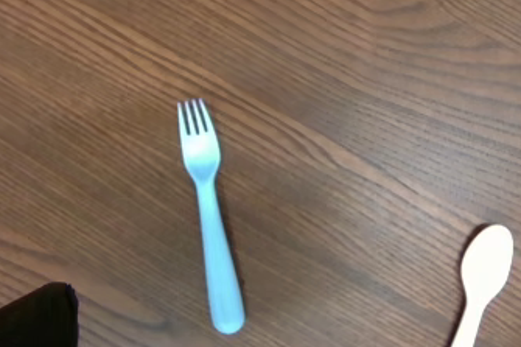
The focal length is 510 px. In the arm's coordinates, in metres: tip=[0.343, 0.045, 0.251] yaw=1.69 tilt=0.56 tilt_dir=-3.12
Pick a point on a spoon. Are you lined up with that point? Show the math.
Spoon: at (487, 260)
Where the gripper would land: (303, 215)
Gap right in the picture ~ 0.126 m
Gap up in the picture ~ -0.029 m
Picture right, in the arm's axes = (cos(yaw), sin(yaw)) = (cos(1.69), sin(1.69)) = (-0.119, 0.993)
Picture up, in the arm's axes = (-sin(yaw), cos(yaw)) = (-0.993, -0.119)
Move = gap right * picture right + gap up * picture up = 0.126 * (-0.119, 0.993) + (-0.029) * (-0.993, -0.119) = (0.014, 0.129) m
New position = tip + move = (0.343, 0.045) + (0.014, 0.129) = (0.357, 0.174) m
Length of the move = sqrt(0.014**2 + 0.129**2) = 0.130 m
Lined up (within 0.02 m)? 0.130 >= 0.02, so no
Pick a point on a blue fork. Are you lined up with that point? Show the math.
Blue fork: at (199, 145)
Where the gripper would land: (303, 215)
Gap right in the picture ~ -0.071 m
Gap up in the picture ~ 0.048 m
Picture right, in the arm's axes = (cos(yaw), sin(yaw)) = (cos(1.69), sin(1.69)) = (-0.119, 0.993)
Picture up, in the arm's axes = (-sin(yaw), cos(yaw)) = (-0.993, -0.119)
Move = gap right * picture right + gap up * picture up = -0.071 * (-0.119, 0.993) + 0.048 * (-0.993, -0.119) = (-0.039, -0.076) m
New position = tip + move = (0.343, 0.045) + (-0.039, -0.076) = (0.304, -0.031) m
Length of the move = sqrt((-0.039)**2 + (-0.076)**2) = 0.085 m
Lined up (within 0.02 m)? 0.085 >= 0.02, so no
